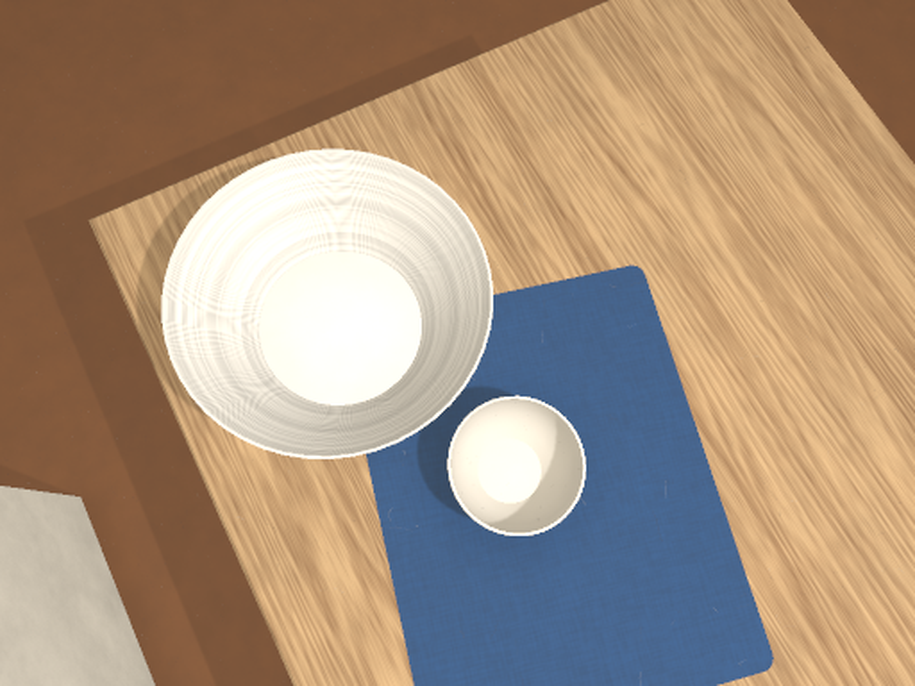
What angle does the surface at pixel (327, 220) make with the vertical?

34 deg.

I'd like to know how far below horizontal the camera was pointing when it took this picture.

74 deg.

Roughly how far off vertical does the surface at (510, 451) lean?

90 deg.

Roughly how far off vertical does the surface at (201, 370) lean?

32 deg.

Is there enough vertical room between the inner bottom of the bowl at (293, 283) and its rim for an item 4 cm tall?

Yep.

